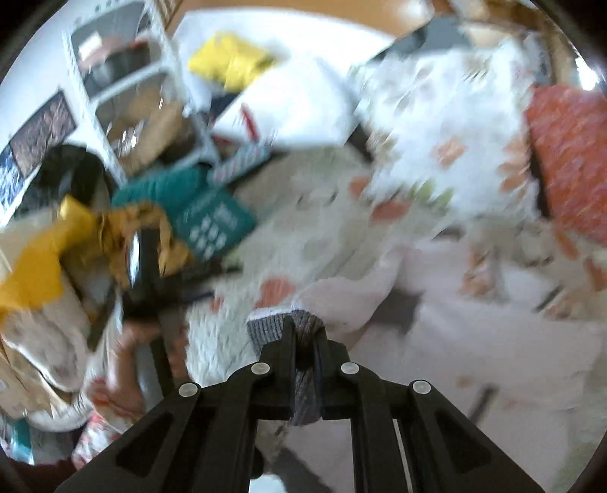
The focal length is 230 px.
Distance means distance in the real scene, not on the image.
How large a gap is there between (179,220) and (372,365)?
546mm

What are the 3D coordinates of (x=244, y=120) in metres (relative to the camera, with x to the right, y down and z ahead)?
(-0.172, -0.437, 0.613)

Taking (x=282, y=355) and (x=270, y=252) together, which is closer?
(x=282, y=355)

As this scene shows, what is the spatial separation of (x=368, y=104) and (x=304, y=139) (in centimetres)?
25.4

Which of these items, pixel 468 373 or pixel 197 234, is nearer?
pixel 468 373

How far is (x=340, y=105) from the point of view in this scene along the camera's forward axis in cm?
60.4

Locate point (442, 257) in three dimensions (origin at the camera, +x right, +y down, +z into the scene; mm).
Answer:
(247, -7, 351)

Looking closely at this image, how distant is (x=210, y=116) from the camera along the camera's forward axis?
2.054 feet

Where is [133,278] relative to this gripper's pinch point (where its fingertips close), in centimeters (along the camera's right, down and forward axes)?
(-16.5, -2.0, 5.8)

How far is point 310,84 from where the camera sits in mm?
562

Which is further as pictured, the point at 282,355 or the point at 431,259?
the point at 431,259

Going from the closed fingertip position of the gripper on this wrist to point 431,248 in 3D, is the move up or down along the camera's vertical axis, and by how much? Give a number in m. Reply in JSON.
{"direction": "up", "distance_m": 0.059}

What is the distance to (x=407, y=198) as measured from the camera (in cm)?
48.2

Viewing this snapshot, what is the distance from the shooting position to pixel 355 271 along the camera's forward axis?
40.0cm

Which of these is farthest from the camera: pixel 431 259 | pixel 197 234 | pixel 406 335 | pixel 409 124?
pixel 197 234

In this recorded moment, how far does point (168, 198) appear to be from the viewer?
54.0 centimetres

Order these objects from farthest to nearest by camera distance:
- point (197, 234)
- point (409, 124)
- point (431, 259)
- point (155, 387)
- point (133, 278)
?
point (197, 234), point (409, 124), point (431, 259), point (133, 278), point (155, 387)

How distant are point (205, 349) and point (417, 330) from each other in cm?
33.7

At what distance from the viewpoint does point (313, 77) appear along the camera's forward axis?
0.55 meters

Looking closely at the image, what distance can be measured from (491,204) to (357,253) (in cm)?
31.5

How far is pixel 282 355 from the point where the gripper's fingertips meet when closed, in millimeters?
43

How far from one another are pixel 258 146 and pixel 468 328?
72.1 cm

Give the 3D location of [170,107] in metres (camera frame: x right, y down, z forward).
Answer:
(-0.489, -0.583, 0.642)

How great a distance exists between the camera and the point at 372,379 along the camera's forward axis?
7.0 cm

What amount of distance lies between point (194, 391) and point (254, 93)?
2.473ft

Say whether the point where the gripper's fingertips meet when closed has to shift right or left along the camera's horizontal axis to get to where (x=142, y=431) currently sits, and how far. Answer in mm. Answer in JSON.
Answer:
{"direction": "left", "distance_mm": 47}

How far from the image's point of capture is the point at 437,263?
1.144 feet
